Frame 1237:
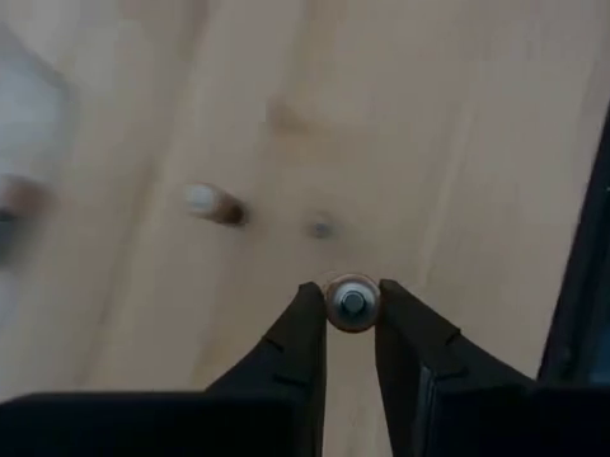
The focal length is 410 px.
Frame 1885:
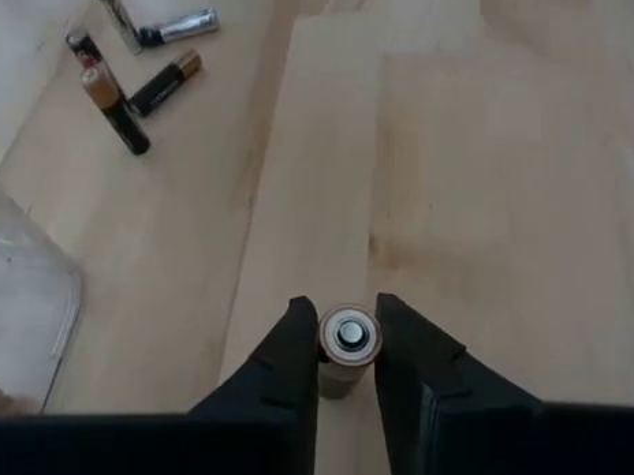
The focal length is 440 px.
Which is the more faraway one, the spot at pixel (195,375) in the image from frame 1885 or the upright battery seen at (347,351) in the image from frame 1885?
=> spot at pixel (195,375) in the image from frame 1885
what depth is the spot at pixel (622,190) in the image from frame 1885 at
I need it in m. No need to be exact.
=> 0.16
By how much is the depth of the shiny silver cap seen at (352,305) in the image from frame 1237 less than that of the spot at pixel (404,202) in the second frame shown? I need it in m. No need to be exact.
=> 0.08
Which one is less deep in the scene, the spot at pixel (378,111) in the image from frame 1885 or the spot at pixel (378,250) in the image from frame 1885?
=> spot at pixel (378,250) in the image from frame 1885
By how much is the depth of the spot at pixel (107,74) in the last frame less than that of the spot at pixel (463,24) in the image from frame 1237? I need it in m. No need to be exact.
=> 0.03
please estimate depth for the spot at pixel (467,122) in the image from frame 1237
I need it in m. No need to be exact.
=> 0.19
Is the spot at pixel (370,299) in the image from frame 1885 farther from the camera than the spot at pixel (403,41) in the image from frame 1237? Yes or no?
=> no
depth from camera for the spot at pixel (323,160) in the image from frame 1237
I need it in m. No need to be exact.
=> 0.20
